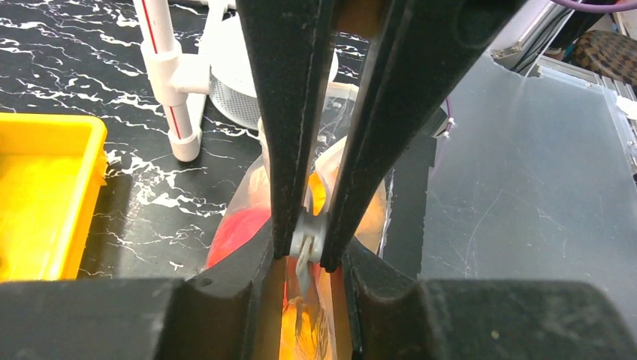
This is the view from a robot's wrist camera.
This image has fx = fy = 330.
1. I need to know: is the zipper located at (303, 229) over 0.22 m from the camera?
no
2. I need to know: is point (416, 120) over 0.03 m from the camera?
yes
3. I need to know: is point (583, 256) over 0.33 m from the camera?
yes
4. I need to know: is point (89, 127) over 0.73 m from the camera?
no
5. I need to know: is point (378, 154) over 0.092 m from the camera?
no
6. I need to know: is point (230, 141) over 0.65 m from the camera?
no
